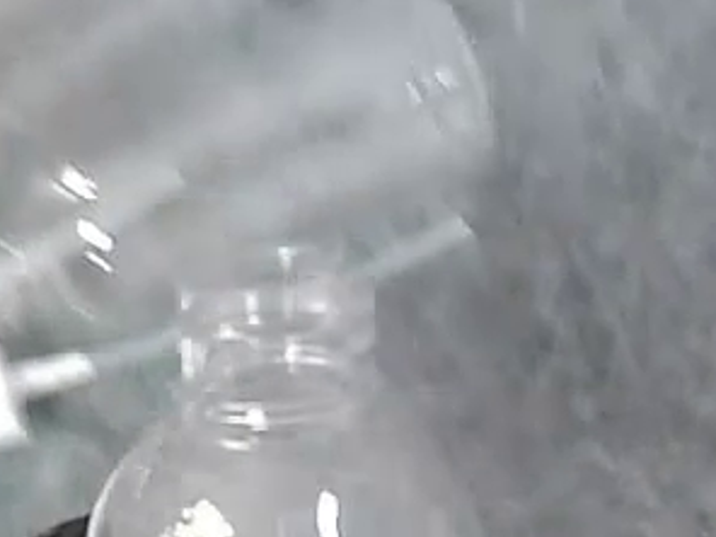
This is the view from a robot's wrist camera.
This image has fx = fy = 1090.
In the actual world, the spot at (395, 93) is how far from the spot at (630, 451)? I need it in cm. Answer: 10.5 centimetres
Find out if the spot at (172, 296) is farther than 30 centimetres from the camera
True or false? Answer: false
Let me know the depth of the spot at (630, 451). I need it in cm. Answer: 26.9 centimetres
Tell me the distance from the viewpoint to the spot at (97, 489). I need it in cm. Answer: 24.5 centimetres
